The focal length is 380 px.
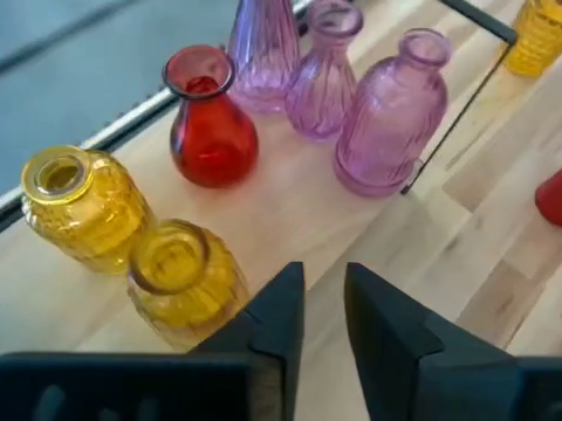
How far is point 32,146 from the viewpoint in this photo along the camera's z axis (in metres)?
1.370

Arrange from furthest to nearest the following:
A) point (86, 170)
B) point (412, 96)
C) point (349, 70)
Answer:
point (349, 70) > point (412, 96) > point (86, 170)

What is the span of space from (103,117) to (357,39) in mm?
1247

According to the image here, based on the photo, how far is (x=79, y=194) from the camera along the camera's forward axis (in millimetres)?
201

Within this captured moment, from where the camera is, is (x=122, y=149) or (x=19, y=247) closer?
(x=19, y=247)

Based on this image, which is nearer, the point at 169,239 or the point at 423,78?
the point at 169,239

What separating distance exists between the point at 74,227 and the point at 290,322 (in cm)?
17.9

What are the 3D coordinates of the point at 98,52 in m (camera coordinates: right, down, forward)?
(-0.744, -0.650, 1.571)

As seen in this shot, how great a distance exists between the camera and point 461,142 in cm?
39.3

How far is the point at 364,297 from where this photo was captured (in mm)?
81

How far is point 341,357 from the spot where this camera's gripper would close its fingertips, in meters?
0.214

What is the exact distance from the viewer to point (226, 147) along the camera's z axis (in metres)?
0.270

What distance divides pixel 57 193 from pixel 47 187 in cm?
1.1

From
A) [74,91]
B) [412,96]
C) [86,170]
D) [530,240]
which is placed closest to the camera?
[86,170]

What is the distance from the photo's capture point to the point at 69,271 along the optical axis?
276mm

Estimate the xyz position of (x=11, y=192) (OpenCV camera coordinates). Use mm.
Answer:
(-240, -16, 342)

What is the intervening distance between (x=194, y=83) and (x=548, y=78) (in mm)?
433

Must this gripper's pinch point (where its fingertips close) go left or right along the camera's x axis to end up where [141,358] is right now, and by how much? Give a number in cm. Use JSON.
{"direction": "left", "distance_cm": 2.7}

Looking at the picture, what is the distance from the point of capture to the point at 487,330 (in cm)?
31.0

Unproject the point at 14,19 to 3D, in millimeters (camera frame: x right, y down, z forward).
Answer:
(-1127, -811, 1635)

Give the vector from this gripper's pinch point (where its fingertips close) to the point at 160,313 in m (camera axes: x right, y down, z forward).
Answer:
(-0.067, 0.026, 0.060)

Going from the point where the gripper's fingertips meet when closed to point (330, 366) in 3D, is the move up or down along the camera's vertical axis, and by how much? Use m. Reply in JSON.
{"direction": "down", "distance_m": 0.103}

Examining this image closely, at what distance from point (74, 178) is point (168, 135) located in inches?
5.13

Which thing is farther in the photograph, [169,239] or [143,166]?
[143,166]

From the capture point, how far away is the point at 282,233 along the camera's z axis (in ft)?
0.969

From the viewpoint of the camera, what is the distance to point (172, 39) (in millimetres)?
1621

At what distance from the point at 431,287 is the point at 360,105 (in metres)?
0.172
